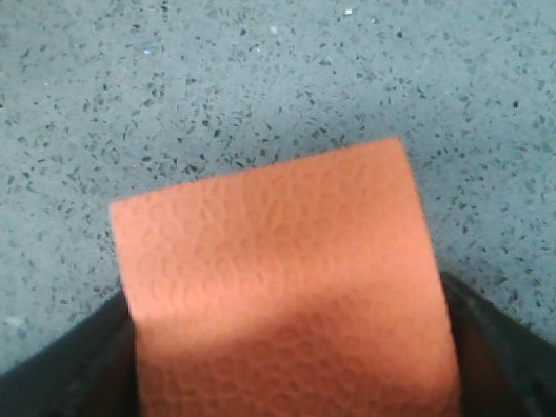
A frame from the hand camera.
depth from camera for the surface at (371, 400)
91 millimetres
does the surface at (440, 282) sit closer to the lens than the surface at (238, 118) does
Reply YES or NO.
YES
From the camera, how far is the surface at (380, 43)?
178 millimetres
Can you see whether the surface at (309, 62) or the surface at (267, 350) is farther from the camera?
the surface at (309, 62)
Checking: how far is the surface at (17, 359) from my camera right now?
154 millimetres
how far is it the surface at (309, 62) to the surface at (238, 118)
32 millimetres
